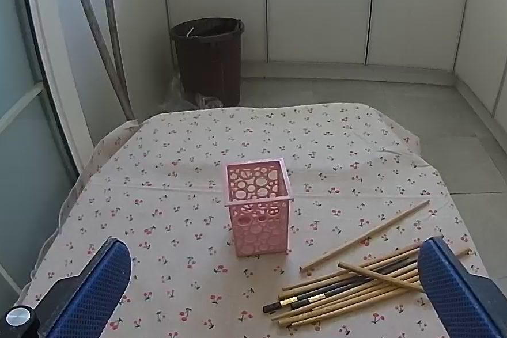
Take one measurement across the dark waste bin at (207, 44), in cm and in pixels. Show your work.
Real size: about 21.9 cm
Opposite edges: (177, 59), (240, 62)
Size in the image = sqrt((240 - 177)^2 + (62 - 59)^2) = 63 px
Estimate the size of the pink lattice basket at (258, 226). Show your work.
Real size: about 11.7 cm
Opposite edges: (255, 161), (264, 252)
Size in the image = sqrt((264 - 255)^2 + (252 - 161)^2) = 91 px
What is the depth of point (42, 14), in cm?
43.9
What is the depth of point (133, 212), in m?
0.506
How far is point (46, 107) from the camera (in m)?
0.490
